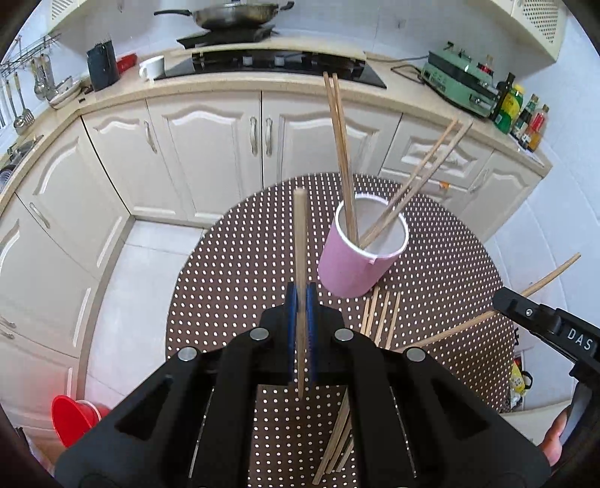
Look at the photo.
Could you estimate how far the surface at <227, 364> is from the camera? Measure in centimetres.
6 centimetres.

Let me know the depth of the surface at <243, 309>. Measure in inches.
10 inches.

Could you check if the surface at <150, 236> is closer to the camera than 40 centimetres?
No.

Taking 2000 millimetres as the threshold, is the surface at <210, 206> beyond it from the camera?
No.

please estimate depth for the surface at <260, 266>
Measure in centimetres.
30 centimetres.

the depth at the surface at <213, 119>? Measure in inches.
24 inches.

